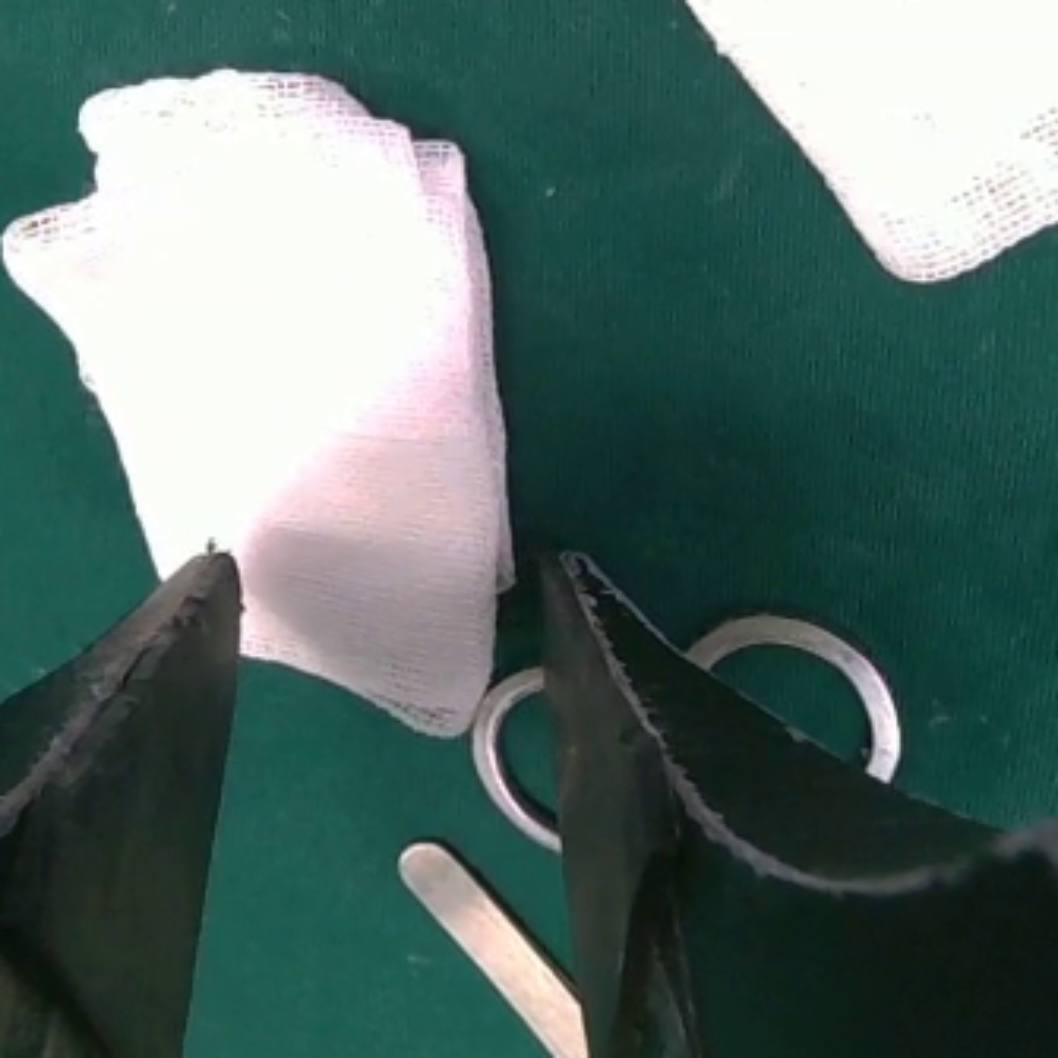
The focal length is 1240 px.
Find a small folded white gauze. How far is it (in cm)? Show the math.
Position in the image: (285, 424)
Edge pixels: (226, 70), (284, 664)
Size in pixels = √((284 − 226)² + (664 − 70)²) = 597 px
Physical size ≈ 7.2 cm
Depth = focal length × physical size / size in pixels = 1240 × 7.2 / 597 = 15.0 cm
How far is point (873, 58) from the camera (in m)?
0.120
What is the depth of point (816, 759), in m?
0.088
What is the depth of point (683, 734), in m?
0.091
